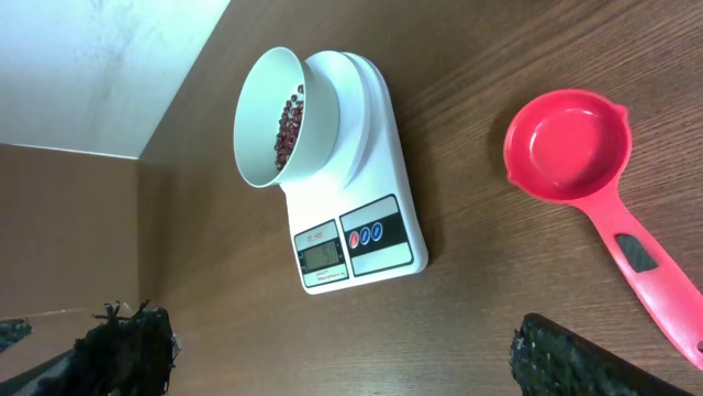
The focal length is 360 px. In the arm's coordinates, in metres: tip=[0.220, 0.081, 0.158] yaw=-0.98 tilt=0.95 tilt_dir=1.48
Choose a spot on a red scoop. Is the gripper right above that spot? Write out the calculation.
Red scoop: pixel (567, 149)
Where the gripper would land: (561, 279)
Gap right in the picture: about 0.012 m
Gap up in the picture: about 0.074 m
Picture right, in the arm's axes = (cos(yaw), sin(yaw)) = (cos(-0.98), sin(-0.98)) = (0.557, -0.830)
Picture up, in the arm's axes = (-sin(yaw), cos(yaw)) = (0.830, 0.557)
Move = gap right * picture right + gap up * picture up = 0.012 * (0.557, -0.830) + 0.074 * (0.830, 0.557) = (0.068, 0.031) m
Goal = tip + move = (0.220, 0.081) + (0.068, 0.031) = (0.288, 0.112) m
Distance to move = sqrt(0.068^2 + 0.031^2) = 0.075 m
Lined up (within 0.02 m)? 0.075 >= 0.02, so no
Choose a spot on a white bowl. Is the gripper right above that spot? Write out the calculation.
White bowl: pixel (279, 73)
Where the gripper would land: (561, 279)
Gap right in the picture: about -0.208 m
Gap up in the picture: about 0.178 m
Picture right, in the arm's axes = (cos(yaw), sin(yaw)) = (cos(-0.98), sin(-0.98)) = (0.557, -0.830)
Picture up, in the arm's axes = (-sin(yaw), cos(yaw)) = (0.830, 0.557)
Move = gap right * picture right + gap up * picture up = -0.208 * (0.557, -0.830) + 0.178 * (0.830, 0.557) = (0.032, 0.272) m
Goal = tip + move = (0.220, 0.081) + (0.032, 0.272) = (0.252, 0.353) m
Distance to move = sqrt(0.032^2 + 0.272^2) = 0.274 m
Lined up (within 0.02 m)? 0.274 >= 0.02, so no
